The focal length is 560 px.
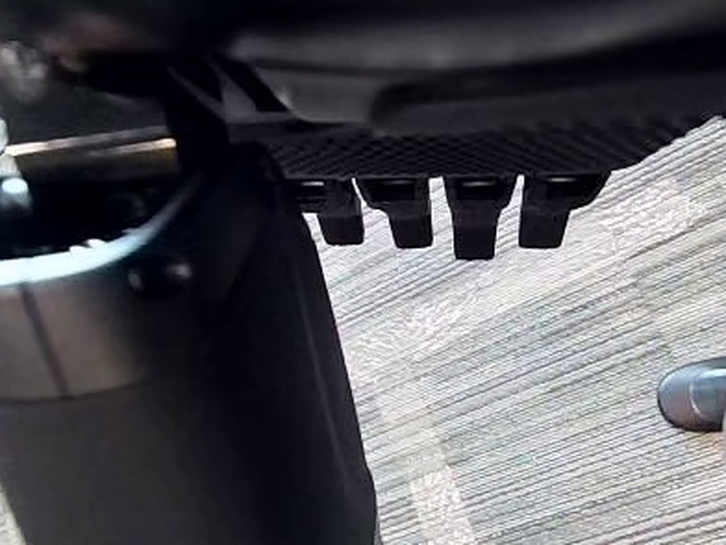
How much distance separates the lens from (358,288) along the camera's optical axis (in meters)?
0.638

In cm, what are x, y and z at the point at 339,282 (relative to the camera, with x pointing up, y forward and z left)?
(-1.3, 65.0, 2.5)

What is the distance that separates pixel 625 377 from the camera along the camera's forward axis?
500 mm

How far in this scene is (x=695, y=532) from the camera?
1.493 ft

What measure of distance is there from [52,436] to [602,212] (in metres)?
0.558

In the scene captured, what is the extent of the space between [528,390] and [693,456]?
0.157 metres

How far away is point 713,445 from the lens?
18.04 inches

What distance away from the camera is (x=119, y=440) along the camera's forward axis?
0.157 ft

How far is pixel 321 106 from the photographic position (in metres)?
0.056

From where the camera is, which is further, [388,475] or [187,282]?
[388,475]

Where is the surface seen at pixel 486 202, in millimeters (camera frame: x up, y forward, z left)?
(14, 114, -26)

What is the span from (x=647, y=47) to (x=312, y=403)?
48mm

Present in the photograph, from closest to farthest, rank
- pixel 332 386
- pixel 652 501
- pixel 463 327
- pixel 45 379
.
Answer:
pixel 45 379
pixel 332 386
pixel 652 501
pixel 463 327

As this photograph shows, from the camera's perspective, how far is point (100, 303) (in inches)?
1.80

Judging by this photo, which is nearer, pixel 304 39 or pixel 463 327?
pixel 304 39

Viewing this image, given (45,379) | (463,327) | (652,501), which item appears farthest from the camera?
(463,327)

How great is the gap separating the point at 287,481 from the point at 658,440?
524mm

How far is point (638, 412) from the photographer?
1.609 ft

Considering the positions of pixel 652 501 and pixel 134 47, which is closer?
pixel 134 47

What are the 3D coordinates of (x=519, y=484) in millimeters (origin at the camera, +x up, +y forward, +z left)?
(-211, 526, -156)

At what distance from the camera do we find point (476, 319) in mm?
571

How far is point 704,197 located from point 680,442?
22.8 cm

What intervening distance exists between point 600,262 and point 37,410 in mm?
546
